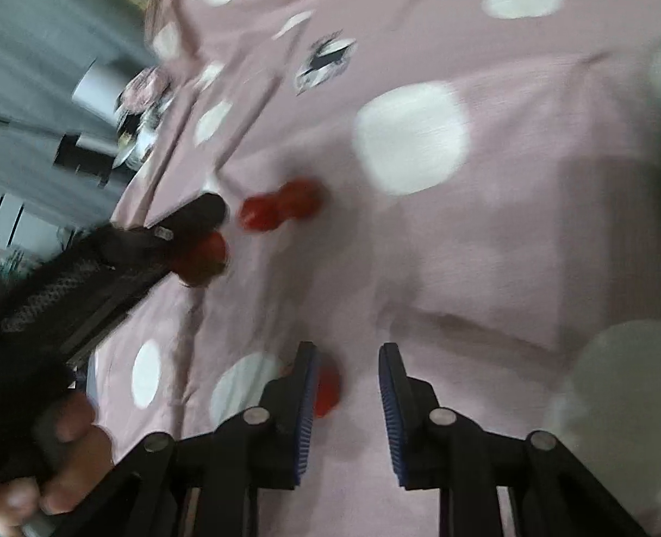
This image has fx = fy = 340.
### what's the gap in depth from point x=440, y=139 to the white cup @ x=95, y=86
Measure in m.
0.60 metres

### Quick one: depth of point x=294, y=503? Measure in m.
0.15 metres

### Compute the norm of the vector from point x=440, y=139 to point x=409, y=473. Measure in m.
0.16 metres

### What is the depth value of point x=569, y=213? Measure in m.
0.11 metres

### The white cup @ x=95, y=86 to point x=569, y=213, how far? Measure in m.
1.23 metres

